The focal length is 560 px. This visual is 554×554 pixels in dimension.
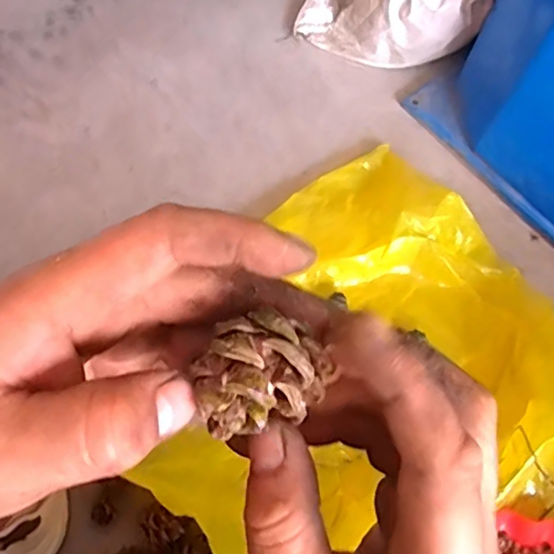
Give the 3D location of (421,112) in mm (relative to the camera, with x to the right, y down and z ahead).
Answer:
(258, -295, 983)

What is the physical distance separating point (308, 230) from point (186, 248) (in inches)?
27.44

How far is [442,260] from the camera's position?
2.772ft

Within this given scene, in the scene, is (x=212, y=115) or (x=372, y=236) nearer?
(x=372, y=236)

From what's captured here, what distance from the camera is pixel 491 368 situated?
2.688 ft

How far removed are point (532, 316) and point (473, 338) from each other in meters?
0.090

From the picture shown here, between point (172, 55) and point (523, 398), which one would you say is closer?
point (523, 398)

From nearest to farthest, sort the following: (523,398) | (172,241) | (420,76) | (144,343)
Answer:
(172,241), (144,343), (523,398), (420,76)

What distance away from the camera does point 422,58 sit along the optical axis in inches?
39.00

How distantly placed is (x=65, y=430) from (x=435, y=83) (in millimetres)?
998

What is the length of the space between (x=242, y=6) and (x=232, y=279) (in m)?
1.055

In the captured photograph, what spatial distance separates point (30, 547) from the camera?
0.654m

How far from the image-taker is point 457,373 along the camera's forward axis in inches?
7.30

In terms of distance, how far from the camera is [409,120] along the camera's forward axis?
38.68 inches

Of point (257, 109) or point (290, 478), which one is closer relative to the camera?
point (290, 478)

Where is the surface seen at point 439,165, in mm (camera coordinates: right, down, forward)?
(282, -194, 961)

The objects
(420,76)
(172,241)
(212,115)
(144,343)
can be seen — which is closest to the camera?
(172,241)

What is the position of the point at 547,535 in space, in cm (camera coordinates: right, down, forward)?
(33.3, 31.6, 71.6)

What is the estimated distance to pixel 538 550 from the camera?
0.719 m

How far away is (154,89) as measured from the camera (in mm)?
957

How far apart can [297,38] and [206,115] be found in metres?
0.263

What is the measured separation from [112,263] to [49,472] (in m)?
0.058

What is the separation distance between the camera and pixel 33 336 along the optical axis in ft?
0.535
